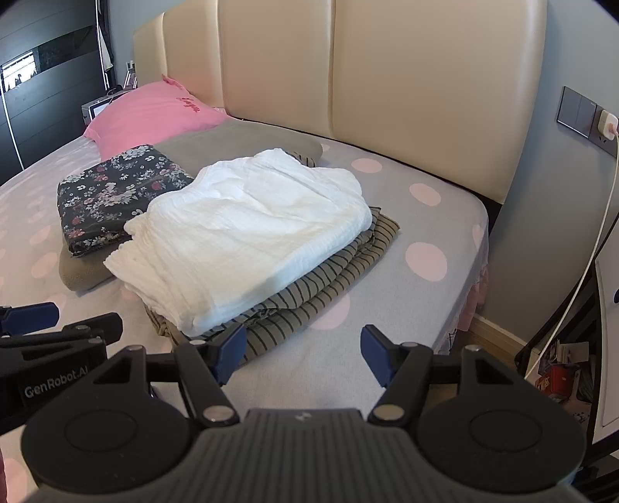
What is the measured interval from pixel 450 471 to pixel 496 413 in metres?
0.022

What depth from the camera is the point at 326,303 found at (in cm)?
32.9

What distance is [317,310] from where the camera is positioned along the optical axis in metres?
0.322

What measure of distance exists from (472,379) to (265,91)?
92.0 cm

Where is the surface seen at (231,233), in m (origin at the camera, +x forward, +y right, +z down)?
(0.309, -0.079, -0.030)

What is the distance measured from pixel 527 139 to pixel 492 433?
2.243ft

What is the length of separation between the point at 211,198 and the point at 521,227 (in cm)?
69.4

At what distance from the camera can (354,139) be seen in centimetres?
69.6

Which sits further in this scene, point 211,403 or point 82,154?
point 82,154

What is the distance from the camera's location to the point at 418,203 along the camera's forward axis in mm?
508

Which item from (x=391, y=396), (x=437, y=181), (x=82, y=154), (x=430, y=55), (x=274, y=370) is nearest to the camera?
(x=391, y=396)

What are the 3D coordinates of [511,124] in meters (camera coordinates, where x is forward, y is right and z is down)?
(0.416, 0.407, -0.269)

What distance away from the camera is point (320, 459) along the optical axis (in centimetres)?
4.4

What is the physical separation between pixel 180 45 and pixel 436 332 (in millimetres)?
1335

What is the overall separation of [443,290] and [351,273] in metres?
0.135

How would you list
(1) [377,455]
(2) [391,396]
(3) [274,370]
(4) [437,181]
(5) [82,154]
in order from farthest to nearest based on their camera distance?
1. (5) [82,154]
2. (4) [437,181]
3. (3) [274,370]
4. (2) [391,396]
5. (1) [377,455]

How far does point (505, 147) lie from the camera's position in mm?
452

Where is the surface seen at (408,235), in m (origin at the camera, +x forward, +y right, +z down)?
(0.439, 0.165, -0.040)

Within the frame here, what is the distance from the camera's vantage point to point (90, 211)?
14.05 inches

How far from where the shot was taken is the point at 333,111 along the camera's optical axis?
68.7cm

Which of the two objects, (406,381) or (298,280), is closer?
(406,381)

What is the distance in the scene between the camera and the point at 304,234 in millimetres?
320

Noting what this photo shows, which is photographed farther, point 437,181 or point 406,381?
point 437,181
